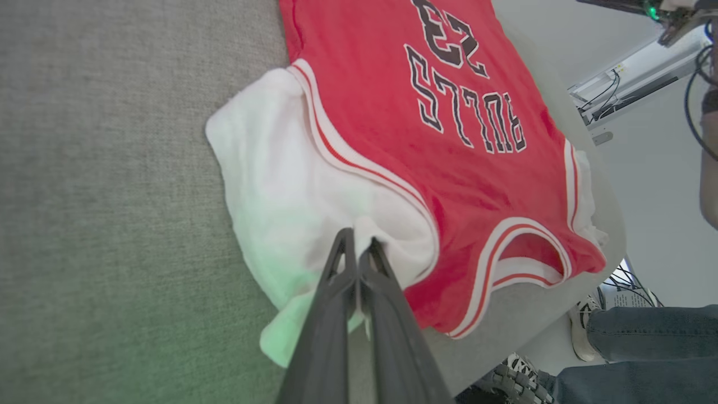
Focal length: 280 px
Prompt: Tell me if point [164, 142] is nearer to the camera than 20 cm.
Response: Yes

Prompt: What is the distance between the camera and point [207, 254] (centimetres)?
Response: 10.9 cm

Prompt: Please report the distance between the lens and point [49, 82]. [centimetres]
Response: 9.5 cm

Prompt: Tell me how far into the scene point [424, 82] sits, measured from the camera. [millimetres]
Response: 202 mm

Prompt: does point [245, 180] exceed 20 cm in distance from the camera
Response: No

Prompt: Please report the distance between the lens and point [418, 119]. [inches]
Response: 7.3 in

